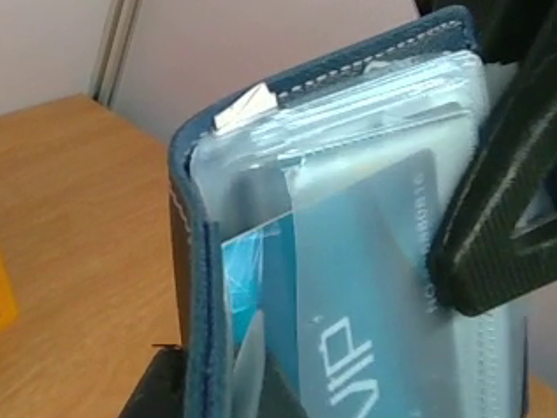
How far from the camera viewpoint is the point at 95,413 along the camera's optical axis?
0.51 metres

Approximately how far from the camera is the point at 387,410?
0.13 m

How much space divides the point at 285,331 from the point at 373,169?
0.03 metres

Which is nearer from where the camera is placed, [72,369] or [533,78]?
[533,78]

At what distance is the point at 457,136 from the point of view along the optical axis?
13.0cm

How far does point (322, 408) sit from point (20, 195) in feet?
2.05

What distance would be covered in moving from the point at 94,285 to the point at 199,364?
0.56 meters

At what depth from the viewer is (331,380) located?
0.12 meters

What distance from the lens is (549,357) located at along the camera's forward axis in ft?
2.60

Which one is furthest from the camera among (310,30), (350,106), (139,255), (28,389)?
(310,30)

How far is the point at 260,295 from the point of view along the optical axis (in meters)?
0.11

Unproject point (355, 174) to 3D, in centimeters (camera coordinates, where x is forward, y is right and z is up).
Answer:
(11.5, 1.2, 0.6)

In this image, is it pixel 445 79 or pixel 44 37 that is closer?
pixel 445 79

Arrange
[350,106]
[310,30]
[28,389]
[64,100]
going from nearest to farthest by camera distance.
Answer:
1. [350,106]
2. [28,389]
3. [310,30]
4. [64,100]

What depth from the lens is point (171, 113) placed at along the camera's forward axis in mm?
898

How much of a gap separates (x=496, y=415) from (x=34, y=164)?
66.5 centimetres

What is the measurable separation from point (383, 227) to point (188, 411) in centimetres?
5.8

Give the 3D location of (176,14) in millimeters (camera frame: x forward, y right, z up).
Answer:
(845, -129, 246)

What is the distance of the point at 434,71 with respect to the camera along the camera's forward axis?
129 millimetres

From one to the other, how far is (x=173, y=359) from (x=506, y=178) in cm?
7.5

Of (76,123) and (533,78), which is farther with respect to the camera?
(76,123)

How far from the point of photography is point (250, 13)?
80.2cm

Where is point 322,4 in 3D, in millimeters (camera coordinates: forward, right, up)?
(762, 49, 230)
